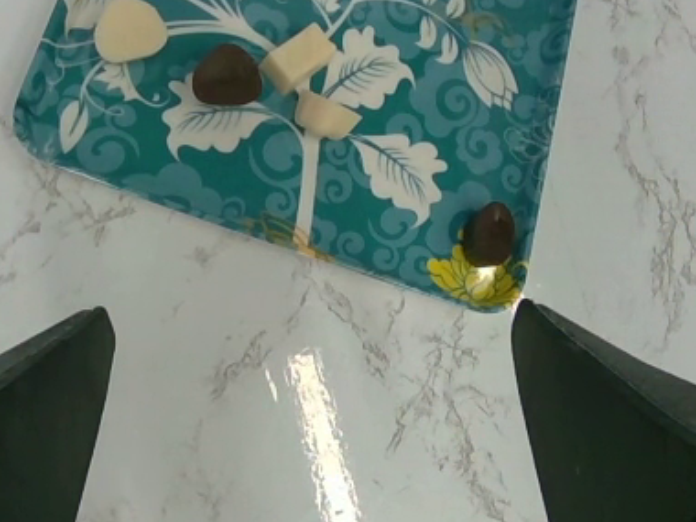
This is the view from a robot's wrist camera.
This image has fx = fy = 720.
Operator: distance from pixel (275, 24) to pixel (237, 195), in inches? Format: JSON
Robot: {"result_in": 3.7}
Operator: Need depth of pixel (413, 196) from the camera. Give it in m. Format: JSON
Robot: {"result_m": 0.382}
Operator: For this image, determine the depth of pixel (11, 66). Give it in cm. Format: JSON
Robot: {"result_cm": 32.5}
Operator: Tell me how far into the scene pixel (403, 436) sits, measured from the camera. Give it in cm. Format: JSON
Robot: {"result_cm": 36.3}
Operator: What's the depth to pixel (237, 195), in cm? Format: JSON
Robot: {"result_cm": 34.9}
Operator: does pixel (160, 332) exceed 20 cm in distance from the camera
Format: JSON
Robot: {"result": true}
